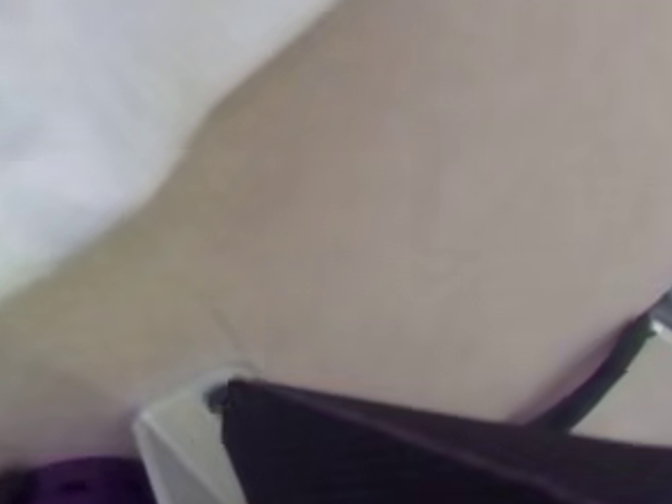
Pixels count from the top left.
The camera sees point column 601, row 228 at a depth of 213 millimetres.
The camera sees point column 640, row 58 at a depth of 180 millimetres.
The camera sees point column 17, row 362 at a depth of 139 millimetres.
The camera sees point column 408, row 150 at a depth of 156 millimetres.
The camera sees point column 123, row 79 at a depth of 115 millimetres.
